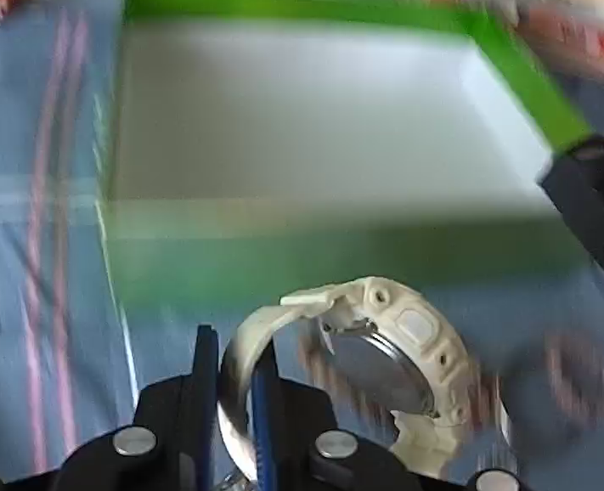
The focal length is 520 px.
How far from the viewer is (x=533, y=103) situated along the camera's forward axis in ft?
1.082

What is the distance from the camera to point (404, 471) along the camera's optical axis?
0.076 meters

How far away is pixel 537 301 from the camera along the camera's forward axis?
29.0 centimetres

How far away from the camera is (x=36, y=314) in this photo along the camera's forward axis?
0.747ft

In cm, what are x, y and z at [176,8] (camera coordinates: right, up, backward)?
(-8.1, 15.8, -31.7)

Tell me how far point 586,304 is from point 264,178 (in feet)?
0.717

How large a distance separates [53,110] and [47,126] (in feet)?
0.059

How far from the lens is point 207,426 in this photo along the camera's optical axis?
0.286 ft

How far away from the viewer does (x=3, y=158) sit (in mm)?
282

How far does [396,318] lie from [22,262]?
0.665 ft

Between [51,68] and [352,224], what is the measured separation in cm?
27.4

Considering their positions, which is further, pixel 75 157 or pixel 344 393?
pixel 75 157

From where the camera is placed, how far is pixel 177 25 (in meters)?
0.328

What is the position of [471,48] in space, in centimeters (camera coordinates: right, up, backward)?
(14.2, 15.6, -39.0)

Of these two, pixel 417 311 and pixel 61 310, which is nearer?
pixel 417 311

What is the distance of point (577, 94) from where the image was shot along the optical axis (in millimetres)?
436

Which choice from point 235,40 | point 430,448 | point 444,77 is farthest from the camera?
point 444,77

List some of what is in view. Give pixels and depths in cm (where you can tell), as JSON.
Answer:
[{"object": "green box", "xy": [316, 256], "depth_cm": 22.2}, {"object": "cream watch", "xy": [388, 350]}]
